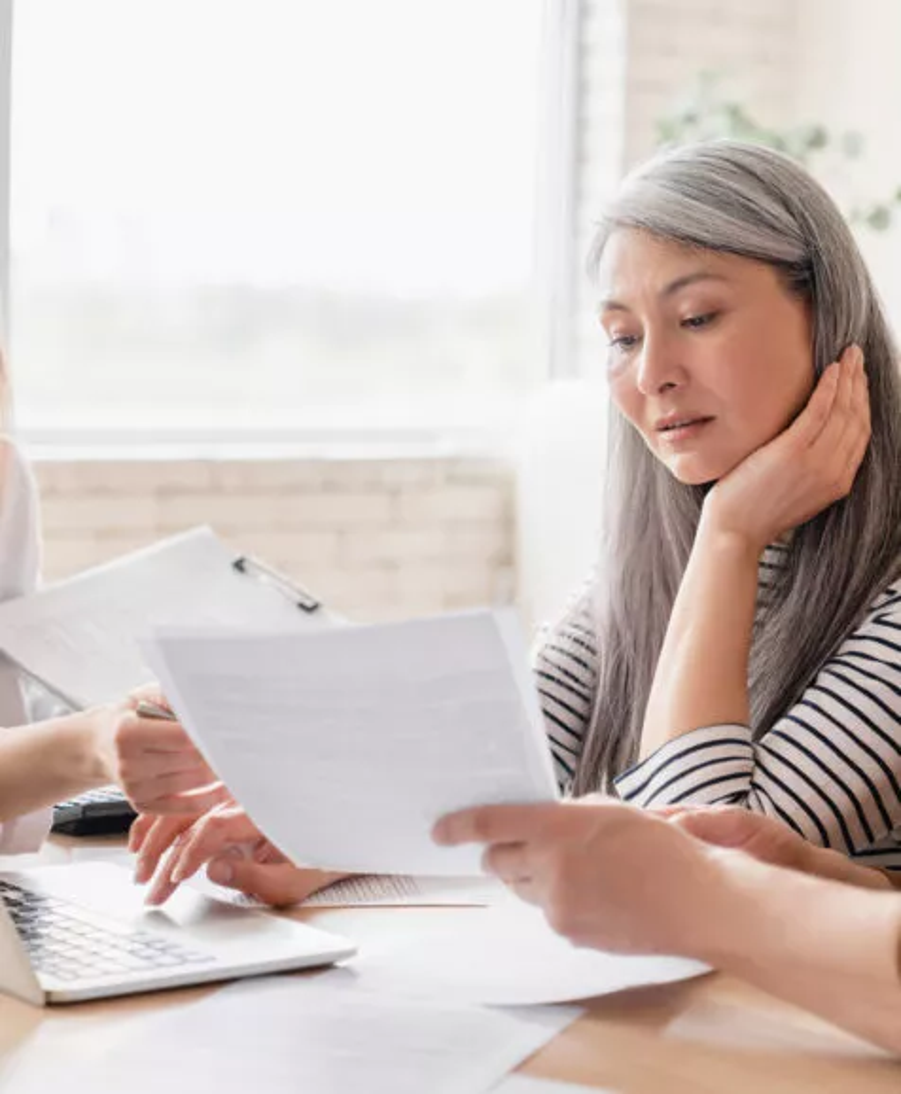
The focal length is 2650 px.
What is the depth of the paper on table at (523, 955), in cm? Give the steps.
Endpoints: (352, 966), (707, 966)
Actual size: about 19.6 cm
Size in pixels = 707 - 352 = 355 px
Depth = focal length * actual size / size in pixels = 2650 * 19.6 / 355 = 146.3 cm
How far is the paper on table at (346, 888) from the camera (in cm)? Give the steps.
Endpoints: (190, 886), (507, 892)
Actual size: about 19.6 cm
Size in pixels = sqrt((507 - 190)^2 + (892 - 886)^2) = 317 px
Depth = focal length * actual size / size in pixels = 2650 * 19.6 / 317 = 163.8 cm
